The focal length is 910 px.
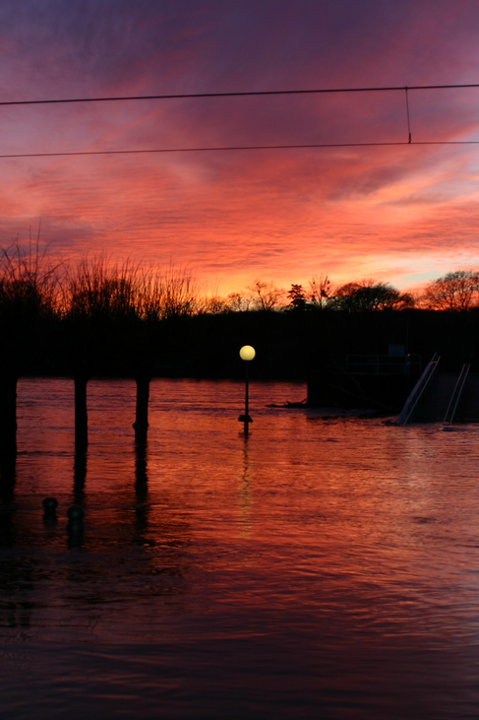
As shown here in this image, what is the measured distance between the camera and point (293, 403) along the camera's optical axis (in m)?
68.8

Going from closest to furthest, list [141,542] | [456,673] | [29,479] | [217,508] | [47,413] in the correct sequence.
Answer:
[456,673]
[141,542]
[217,508]
[29,479]
[47,413]

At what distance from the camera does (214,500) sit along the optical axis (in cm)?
1555

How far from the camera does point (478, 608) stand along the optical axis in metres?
8.08

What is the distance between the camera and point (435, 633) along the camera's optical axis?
23.9 feet

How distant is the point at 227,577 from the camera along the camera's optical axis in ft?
31.2

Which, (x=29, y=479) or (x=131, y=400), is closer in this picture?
(x=29, y=479)

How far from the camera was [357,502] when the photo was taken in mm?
15308

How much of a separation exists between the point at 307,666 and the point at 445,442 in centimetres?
2292

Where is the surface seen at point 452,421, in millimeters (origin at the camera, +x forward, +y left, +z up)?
(38987, -9227, -2639)

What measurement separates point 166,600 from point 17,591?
1.49m

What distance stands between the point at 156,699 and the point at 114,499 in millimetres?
9876

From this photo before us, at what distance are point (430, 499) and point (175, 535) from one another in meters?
5.43

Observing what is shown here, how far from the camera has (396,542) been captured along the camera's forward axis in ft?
37.7

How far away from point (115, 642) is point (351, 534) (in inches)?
227

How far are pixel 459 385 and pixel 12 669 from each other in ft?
133

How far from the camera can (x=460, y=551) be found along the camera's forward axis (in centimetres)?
1084

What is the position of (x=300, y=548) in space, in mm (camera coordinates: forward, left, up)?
(11188, -752, -2312)

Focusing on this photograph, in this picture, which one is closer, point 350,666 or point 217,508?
point 350,666

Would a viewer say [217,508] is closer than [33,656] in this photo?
No

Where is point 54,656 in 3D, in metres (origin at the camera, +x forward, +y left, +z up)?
(6.57, 1.32, -2.12)

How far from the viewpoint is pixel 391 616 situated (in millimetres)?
7888

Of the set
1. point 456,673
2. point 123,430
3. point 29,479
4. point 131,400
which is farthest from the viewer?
point 131,400
